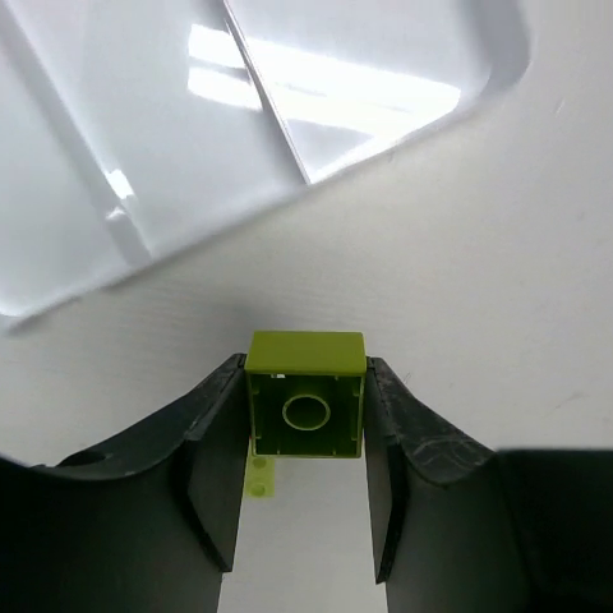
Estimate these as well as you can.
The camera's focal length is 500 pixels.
Which edge of the photo, right or left, is the white tray at x=104, y=133 farther from?

Right.

Which side of the white tray at x=104, y=133 do I nudge, left or right, so it ends up closer to the middle of the image?

Left.

